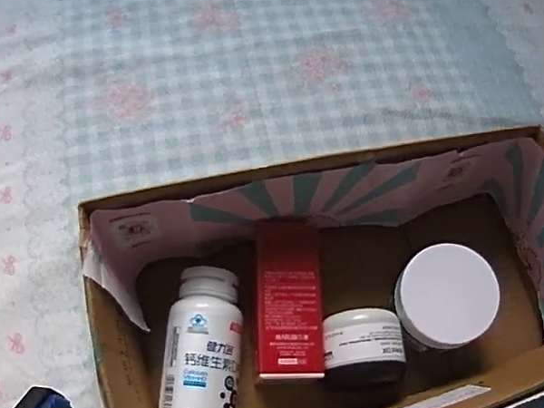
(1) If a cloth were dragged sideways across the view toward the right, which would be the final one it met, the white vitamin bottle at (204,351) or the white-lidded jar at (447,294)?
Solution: The white-lidded jar.
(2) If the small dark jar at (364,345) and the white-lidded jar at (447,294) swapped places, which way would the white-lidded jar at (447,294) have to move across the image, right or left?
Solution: Left.
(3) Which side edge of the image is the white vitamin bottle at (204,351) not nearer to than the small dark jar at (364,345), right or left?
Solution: Right.
